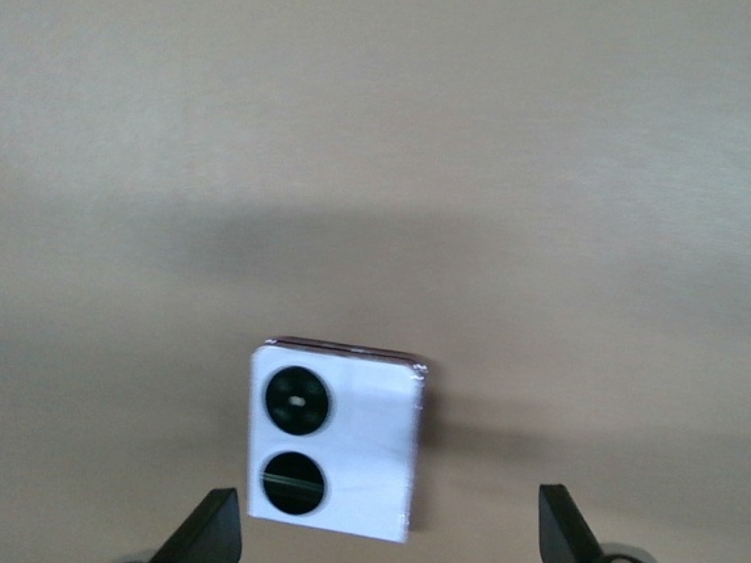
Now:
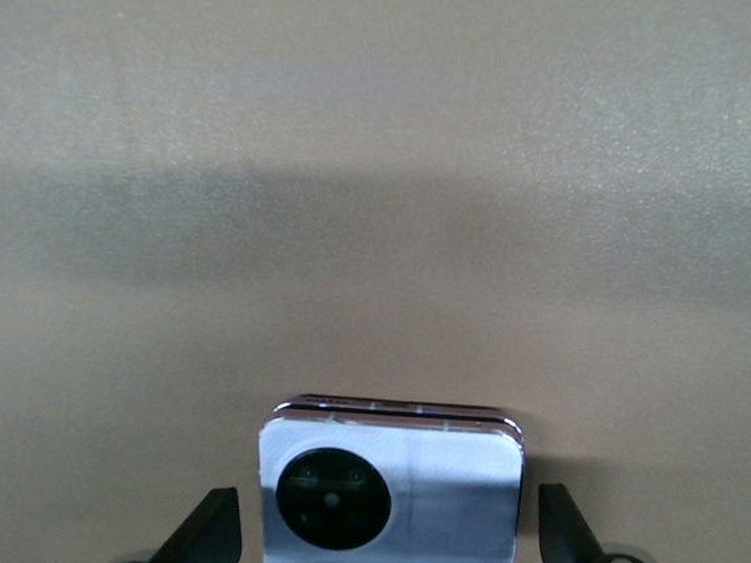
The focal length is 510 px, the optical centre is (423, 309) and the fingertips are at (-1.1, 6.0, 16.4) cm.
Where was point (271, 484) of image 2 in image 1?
[258, 388]
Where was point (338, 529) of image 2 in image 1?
[299, 421]
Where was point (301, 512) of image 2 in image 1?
[276, 408]
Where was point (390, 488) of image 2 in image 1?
[333, 396]
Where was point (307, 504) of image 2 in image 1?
[280, 403]
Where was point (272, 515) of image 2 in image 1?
[257, 408]
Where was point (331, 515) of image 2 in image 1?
[295, 411]
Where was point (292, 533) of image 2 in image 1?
[269, 422]
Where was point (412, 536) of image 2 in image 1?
[346, 430]
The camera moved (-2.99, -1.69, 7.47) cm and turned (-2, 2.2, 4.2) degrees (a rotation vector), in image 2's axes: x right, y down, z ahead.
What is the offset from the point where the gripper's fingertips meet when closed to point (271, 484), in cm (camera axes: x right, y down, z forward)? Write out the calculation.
In image 1: (258, 388)
Lens distortion: small
With the camera's turn undone = (258, 388) rotated by (2, -2.2, -4.2) degrees = (243, 383)
Parallax in y = 383 - 484 = -101 px
Pixels from centre = 383 - 309 = 74 px
Depth = (focal length × move down - pixels from centre × move ahead) / parallax = (510 × (-1.69) - 74 × 7.47) / (-101) = (-861.9 - 552.78) / (-101) = -1414.68 / (-101) = 14.0 cm
Right of the camera = (x - centre x) × depth / focal length = (271 - 423) × 14.0 / 510 = -4.2 cm
Down from the camera = (y - centre y) × depth / focal length = (484 - 309) × 14.0 / 510 = 4.8 cm
Offset = (right, down, depth) - fingertips = (-4.2, 4.8, 14.0) - (-1.1, 6.0, 16.4) = (-3.1, -1.2, -2.4) cm
If I closed now, would that point be between the fingertips? maybe
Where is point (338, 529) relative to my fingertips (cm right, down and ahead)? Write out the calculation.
In image 1: (299, 421)
Lens distortion: small
With the camera's turn undone = (299, 421) rotated by (2, -2.2, -4.2) degrees = (287, 413)
Parallax in y = 413 - 529 = -116 px
Pixels from centre = 413 - 309 = 104 px
Depth = (focal length × move down - pixels from centre × move ahead) / parallax = (510 × (-1.69) - 104 × 7.47) / (-116) = (-861.9 - 776.88) / (-116) = -1638.78 / (-116) = 14.1 cm
Right of the camera = (x - centre x) × depth / focal length = (338 - 423) × 14.1 / 510 = -2.4 cm
Down from the camera = (y - centre y) × depth / focal length = (529 - 309) × 14.1 / 510 = 6.1 cm
Offset = (right, down, depth) - fingertips = (-2.4, 6.1, 14.1) - (-1.1, 6.0, 16.4) = (-1.3, 0.1, -2.3) cm
If I closed now, would that point be between the fingertips? yes
